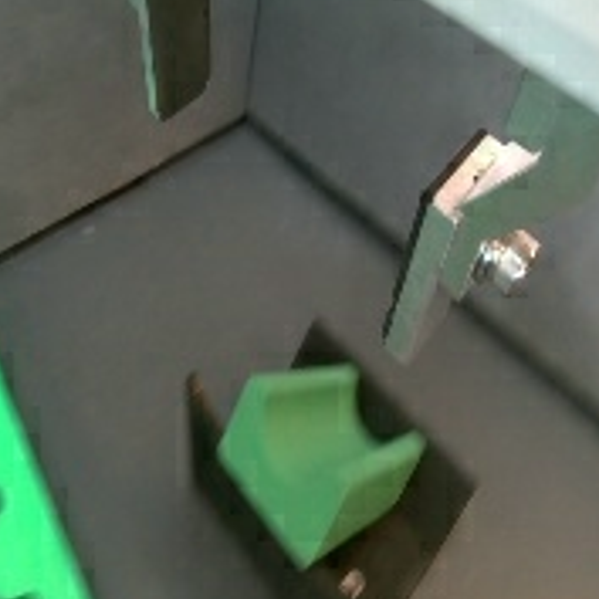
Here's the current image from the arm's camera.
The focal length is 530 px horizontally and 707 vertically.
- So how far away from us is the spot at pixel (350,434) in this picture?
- Depth: 12.4 inches.
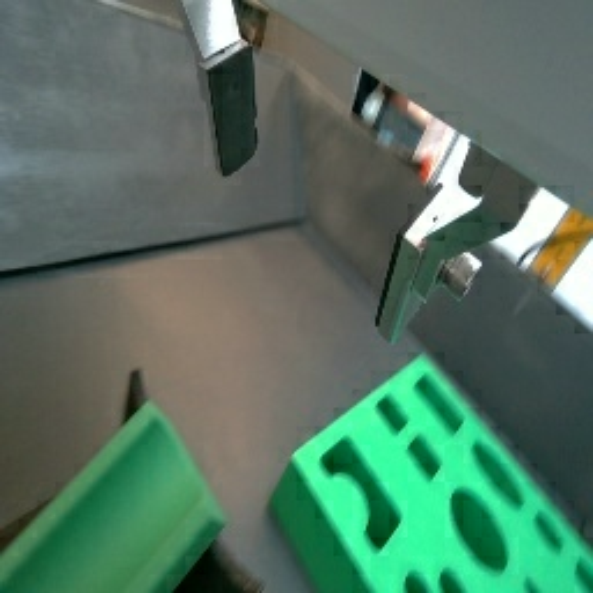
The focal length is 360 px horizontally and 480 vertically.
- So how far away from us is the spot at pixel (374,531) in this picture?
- Depth: 11.3 inches.
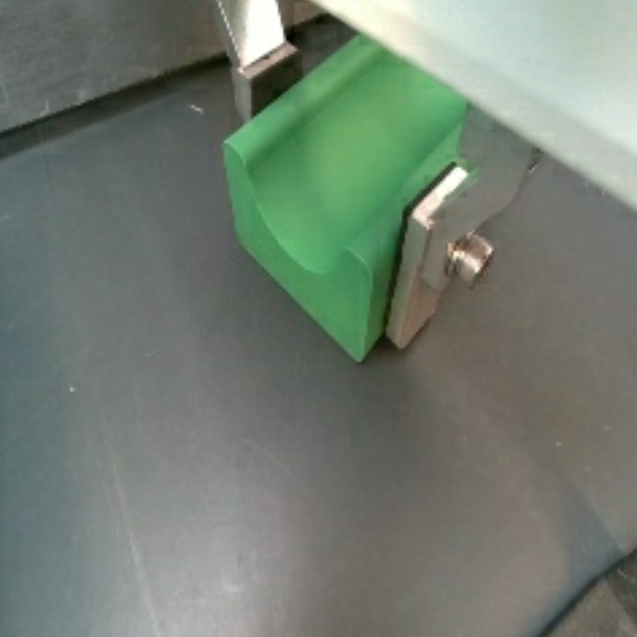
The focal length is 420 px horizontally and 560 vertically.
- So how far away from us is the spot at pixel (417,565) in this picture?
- Depth: 4.3 inches.
